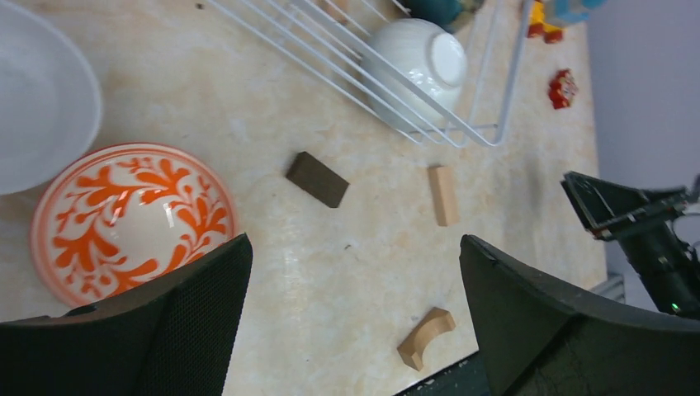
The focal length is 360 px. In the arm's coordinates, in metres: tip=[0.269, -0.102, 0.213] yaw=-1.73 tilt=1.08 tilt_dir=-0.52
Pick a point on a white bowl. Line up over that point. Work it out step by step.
White bowl: pixel (49, 86)
Where the gripper would land: (231, 239)
Offset right in the image ≈ -0.130 m
Offset up in the image ≈ 0.107 m
Image right, in the arm's axes = (cos(yaw), sin(yaw)) = (cos(-1.73), sin(-1.73)) = (-0.159, -0.987)
Image up, in the arm's axes = (-sin(yaw), cos(yaw)) = (0.987, -0.159)
Move = offset right × image right + offset up × image up = -0.130 × (-0.159, -0.987) + 0.107 × (0.987, -0.159) = (0.126, 0.111) m
Target = tip + move = (0.269, -0.102) + (0.126, 0.111) = (0.395, 0.009) m
Distance to move = √(0.126² + 0.111²) = 0.168 m
Already lined up (within 0.02 m)? 0.168 ≥ 0.02, so no
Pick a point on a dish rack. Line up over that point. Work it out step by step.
Dish rack: pixel (287, 22)
Where the gripper would land: (231, 239)
Offset right in the image ≈ 0.044 m
Offset up in the image ≈ 0.214 m
Image right, in the arm's axes = (cos(yaw), sin(yaw)) = (cos(-1.73), sin(-1.73)) = (-0.159, -0.987)
Image up, in the arm's axes = (-sin(yaw), cos(yaw)) = (0.987, -0.159)
Move = offset right × image right + offset up × image up = 0.044 × (-0.159, -0.987) + 0.214 × (0.987, -0.159) = (0.204, -0.077) m
Target = tip + move = (0.269, -0.102) + (0.204, -0.077) = (0.473, -0.179) m
Distance to move = √(0.204² + (-0.077)²) = 0.218 m
Already lined up (within 0.02 m)? 0.218 ≥ 0.02, so no
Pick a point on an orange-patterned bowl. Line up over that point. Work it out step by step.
Orange-patterned bowl: pixel (134, 214)
Where the gripper would land: (231, 239)
Offset right in the image ≈ -0.075 m
Offset up in the image ≈ 0.018 m
Image right, in the arm's axes = (cos(yaw), sin(yaw)) = (cos(-1.73), sin(-1.73)) = (-0.159, -0.987)
Image up, in the arm's axes = (-sin(yaw), cos(yaw)) = (0.987, -0.159)
Move = offset right × image right + offset up × image up = -0.075 × (-0.159, -0.987) + 0.018 × (0.987, -0.159) = (0.030, 0.071) m
Target = tip + move = (0.269, -0.102) + (0.030, 0.071) = (0.299, -0.031) m
Distance to move = √(0.030² + 0.071²) = 0.077 m
Already lined up (within 0.02 m)? 0.077 ≥ 0.02, so no
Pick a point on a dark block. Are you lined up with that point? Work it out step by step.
Dark block: pixel (309, 173)
Where the gripper would land: (231, 239)
Offset right in the image ≈ 0.068 m
Offset up in the image ≈ 0.063 m
Image right, in the arm's axes = (cos(yaw), sin(yaw)) = (cos(-1.73), sin(-1.73)) = (-0.159, -0.987)
Image up, in the arm's axes = (-sin(yaw), cos(yaw)) = (0.987, -0.159)
Move = offset right × image right + offset up × image up = 0.068 × (-0.159, -0.987) + 0.063 × (0.987, -0.159) = (0.051, -0.077) m
Target = tip + move = (0.269, -0.102) + (0.051, -0.077) = (0.320, -0.179) m
Distance to move = √(0.051² + (-0.077)²) = 0.092 m
Lined up (within 0.02 m)? 0.092 ≥ 0.02, so no
